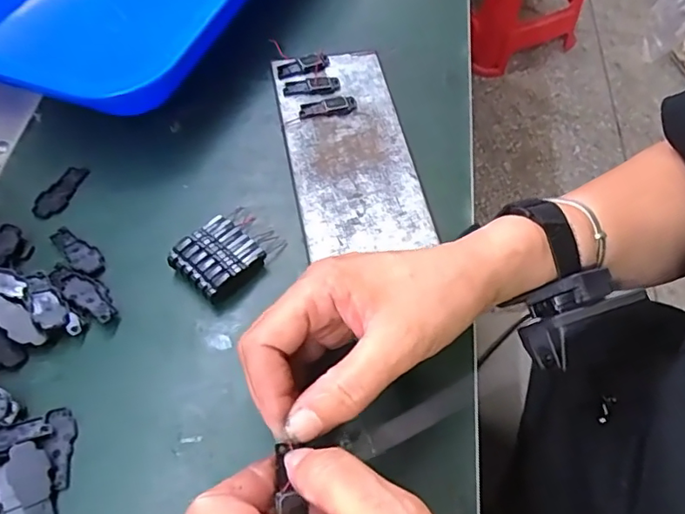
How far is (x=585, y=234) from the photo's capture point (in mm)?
293

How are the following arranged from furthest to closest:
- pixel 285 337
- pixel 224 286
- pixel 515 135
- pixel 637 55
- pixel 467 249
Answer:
1. pixel 637 55
2. pixel 515 135
3. pixel 224 286
4. pixel 467 249
5. pixel 285 337

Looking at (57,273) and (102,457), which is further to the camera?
(57,273)

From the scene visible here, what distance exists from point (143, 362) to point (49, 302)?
0.196ft

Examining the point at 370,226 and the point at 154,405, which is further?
the point at 370,226

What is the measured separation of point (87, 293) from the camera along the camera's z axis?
315 mm

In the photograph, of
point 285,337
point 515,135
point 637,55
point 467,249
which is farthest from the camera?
point 637,55

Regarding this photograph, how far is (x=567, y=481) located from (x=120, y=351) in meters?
0.275

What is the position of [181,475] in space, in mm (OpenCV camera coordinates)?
(-77, 105, 271)

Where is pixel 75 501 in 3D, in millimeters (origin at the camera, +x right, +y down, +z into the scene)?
(-123, 114, 265)

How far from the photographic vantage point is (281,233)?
0.338 meters

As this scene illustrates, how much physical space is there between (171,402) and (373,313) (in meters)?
0.124

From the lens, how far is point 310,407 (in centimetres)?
22.8

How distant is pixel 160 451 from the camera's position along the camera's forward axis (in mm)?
277

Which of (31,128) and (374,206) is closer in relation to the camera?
(374,206)

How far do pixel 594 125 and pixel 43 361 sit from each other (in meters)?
1.362

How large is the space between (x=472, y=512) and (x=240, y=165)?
25.0 cm

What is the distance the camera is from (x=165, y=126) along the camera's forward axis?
383mm

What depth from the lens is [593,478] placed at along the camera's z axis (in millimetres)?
311

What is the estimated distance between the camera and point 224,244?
12.64 inches

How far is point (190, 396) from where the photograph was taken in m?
0.292

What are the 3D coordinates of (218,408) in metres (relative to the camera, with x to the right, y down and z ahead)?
(-0.063, 0.077, 0.287)

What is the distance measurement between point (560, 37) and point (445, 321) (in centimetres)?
148.2
